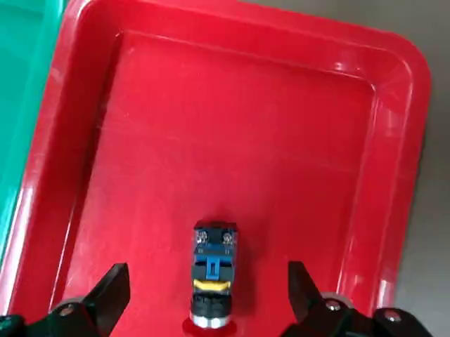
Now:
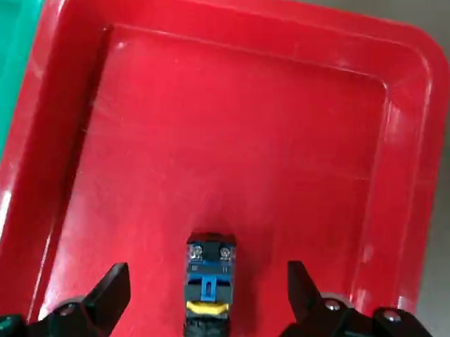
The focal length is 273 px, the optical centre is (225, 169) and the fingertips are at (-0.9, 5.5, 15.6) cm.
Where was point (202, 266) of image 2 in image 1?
[207, 249]
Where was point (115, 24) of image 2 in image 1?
[126, 30]
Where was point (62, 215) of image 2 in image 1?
[81, 206]
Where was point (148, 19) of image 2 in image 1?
[157, 26]
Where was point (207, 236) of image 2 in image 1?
[211, 224]
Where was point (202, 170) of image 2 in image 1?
[205, 165]
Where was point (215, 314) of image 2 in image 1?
[218, 291]
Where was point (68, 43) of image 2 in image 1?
[84, 49]
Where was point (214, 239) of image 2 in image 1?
[217, 226]
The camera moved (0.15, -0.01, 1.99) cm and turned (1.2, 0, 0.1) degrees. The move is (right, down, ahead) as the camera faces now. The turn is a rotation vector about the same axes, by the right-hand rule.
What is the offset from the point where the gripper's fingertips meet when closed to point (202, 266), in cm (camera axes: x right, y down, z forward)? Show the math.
Same point in image 1: (207, 249)
Lens distortion: small
Without the rotation = (207, 249) rotated by (-1.2, 0, -0.1) degrees = (207, 255)
Parallax in y = 255 - 266 = -11 px
Pixels from centre = 255 - 169 = 86 px
Depth = (focal length * move down - pixels from centre * move ahead) / parallax = (273 * (-0.01) - 86 * 1.99) / (-11) = (-2.73 - 171.14) / (-11) = -173.87 / (-11) = 15.8 cm
Right of the camera = (x - centre x) * depth / focal length = (202 - 225) * 15.8 / 273 = -1.3 cm
Down from the camera = (y - centre y) * depth / focal length = (266 - 169) * 15.8 / 273 = 5.6 cm
Offset = (right, down, depth) - fingertips = (-1.3, 5.6, 15.8) - (-0.9, 5.5, 15.6) = (-0.4, 0.1, 0.2) cm
Is that point where the fingertips would close? yes
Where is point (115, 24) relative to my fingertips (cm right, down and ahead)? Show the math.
Same point in image 1: (126, 30)
Lens distortion: small
Without the rotation = (126, 30) rotated by (-1.2, 0, -0.1) degrees = (127, 37)
Parallax in y = 37 - 24 = 13 px
Pixels from centre = 37 - 169 = -132 px
Depth = (focal length * move down - pixels from centre * move ahead) / parallax = (273 * (-0.01) - (-132) * 1.99) / 13 = (-2.73 - (-262.68)) / 13 = 259.95 / 13 = 20.0 cm
Right of the camera: about -8.2 cm
Down from the camera: about -10.8 cm
Offset = (right, down, depth) - fingertips = (-8.2, -10.8, 20.0) - (-0.9, 5.5, 15.6) = (-7.3, -16.3, 4.4) cm
Is that point where the fingertips would close? no
